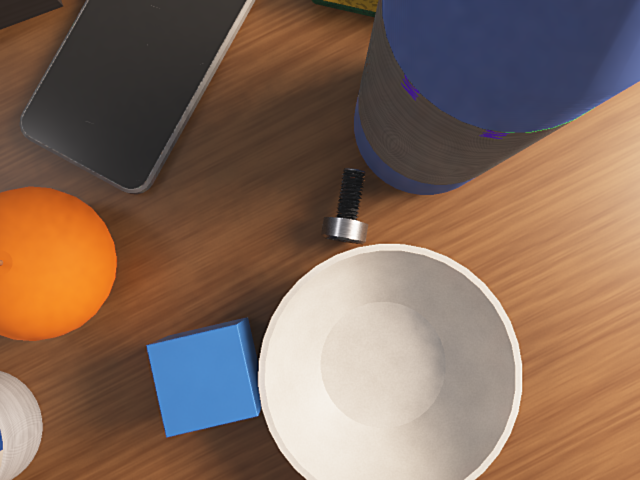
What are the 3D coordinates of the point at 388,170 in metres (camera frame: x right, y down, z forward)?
(0.033, -0.033, 0.296)

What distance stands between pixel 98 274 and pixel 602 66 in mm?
224

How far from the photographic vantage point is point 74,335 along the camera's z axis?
0.323m

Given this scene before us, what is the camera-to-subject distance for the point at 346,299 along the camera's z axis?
1.035 feet

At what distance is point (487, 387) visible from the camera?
30.1 centimetres

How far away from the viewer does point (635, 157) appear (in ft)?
1.074

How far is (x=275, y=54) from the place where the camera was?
330 millimetres

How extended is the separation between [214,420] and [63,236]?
10.4cm

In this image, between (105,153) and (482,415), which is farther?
(105,153)

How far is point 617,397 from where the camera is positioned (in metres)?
0.322

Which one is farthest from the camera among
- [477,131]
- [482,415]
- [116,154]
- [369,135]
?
[116,154]

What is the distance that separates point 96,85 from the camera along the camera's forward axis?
1.054ft

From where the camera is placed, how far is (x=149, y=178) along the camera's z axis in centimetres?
31.9

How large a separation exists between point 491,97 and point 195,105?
208 millimetres

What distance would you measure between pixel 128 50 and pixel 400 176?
155 millimetres

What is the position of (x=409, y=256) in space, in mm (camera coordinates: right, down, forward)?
(42, 8, 293)

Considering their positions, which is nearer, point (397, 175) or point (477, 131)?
point (477, 131)

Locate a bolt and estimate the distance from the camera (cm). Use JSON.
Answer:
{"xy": [347, 211], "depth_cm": 31.0}
